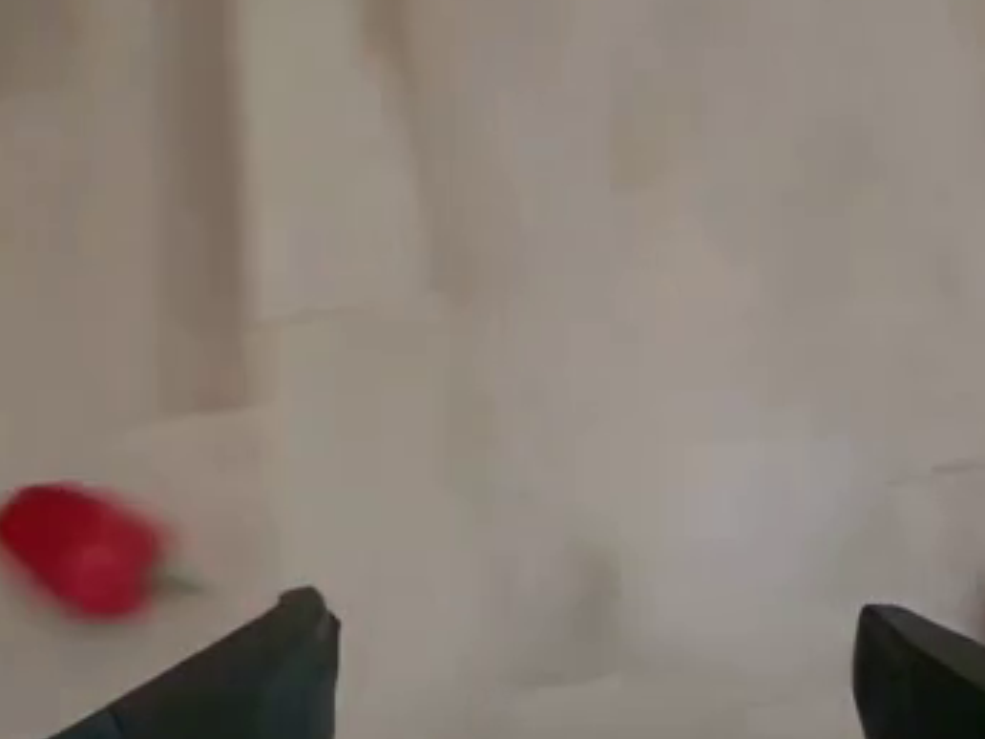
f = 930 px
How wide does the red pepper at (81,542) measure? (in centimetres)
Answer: Width-wise, the red pepper at (81,542) comes in at 2.3 cm.
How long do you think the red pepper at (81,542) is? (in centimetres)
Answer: Along its longest axis, the red pepper at (81,542) measures 3.6 cm.
